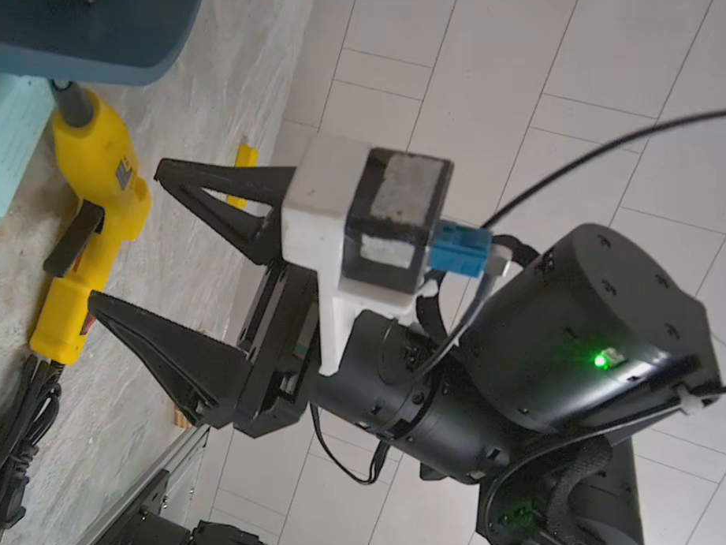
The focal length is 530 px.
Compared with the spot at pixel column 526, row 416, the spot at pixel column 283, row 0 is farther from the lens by 29 centimetres.
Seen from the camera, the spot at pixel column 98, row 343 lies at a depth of 32 centimetres.
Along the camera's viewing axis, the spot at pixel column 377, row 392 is 26 centimetres out.
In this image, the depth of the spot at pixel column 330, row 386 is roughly 26 centimetres.
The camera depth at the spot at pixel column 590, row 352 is 24 centimetres.
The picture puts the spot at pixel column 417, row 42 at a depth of 73 centimetres.
